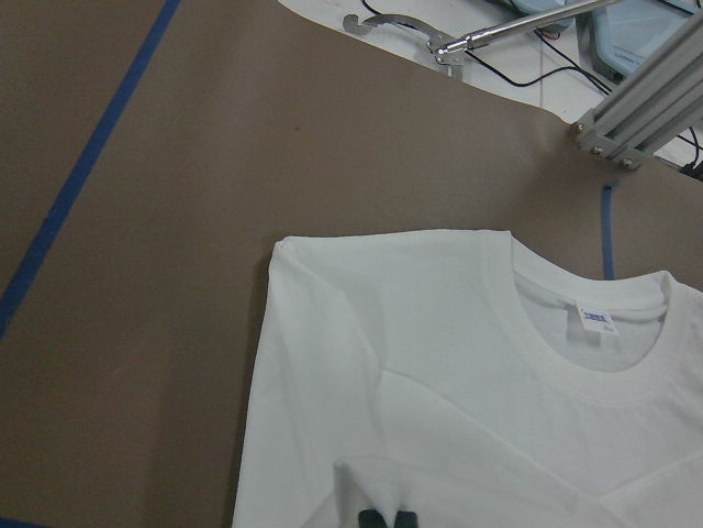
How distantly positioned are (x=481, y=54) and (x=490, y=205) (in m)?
0.334

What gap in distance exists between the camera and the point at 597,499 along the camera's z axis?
1.098 feet

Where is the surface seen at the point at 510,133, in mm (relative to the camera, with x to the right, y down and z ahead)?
(141, -119, 457)

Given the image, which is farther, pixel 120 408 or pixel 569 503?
pixel 569 503

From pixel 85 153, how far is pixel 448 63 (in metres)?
0.431

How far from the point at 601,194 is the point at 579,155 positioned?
41mm

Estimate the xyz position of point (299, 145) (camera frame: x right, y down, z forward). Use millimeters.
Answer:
(-39, -90, 380)

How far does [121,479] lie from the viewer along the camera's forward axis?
0.853 ft

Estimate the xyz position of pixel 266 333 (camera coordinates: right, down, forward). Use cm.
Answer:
(-5.3, 4.1, 31.4)

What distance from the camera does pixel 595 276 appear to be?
1.374ft

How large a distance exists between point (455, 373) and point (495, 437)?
0.048 metres

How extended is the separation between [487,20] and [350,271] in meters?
0.513

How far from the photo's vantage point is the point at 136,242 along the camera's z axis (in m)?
0.313

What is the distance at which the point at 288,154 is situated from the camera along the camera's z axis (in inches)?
14.73

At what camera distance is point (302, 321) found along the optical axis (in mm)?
324

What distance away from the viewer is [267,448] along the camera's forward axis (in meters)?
0.287

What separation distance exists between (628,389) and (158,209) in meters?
0.359

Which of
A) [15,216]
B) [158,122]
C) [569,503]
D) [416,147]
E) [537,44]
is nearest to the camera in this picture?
[15,216]

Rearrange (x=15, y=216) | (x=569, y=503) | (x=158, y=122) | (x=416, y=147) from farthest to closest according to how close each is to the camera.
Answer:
(x=416, y=147) → (x=158, y=122) → (x=569, y=503) → (x=15, y=216)

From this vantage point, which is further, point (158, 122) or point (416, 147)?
point (416, 147)

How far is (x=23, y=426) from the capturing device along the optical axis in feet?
0.841

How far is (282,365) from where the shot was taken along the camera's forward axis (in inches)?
12.16
